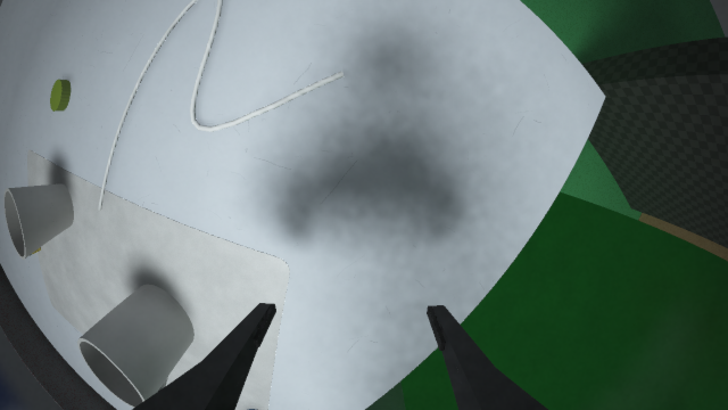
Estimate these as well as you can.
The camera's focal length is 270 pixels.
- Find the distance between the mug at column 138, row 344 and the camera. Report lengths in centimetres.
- Roughly 13.1 centimetres from the viewpoint.
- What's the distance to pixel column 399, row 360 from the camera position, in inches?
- It's about 8.3 inches away.
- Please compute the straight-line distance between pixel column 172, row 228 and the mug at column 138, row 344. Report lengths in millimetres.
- I'd say 99 millimetres.
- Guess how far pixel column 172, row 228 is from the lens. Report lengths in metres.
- Depth: 0.177 metres.
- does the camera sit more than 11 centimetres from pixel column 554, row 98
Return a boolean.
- True
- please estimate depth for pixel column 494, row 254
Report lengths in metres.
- 0.186 metres from the camera.
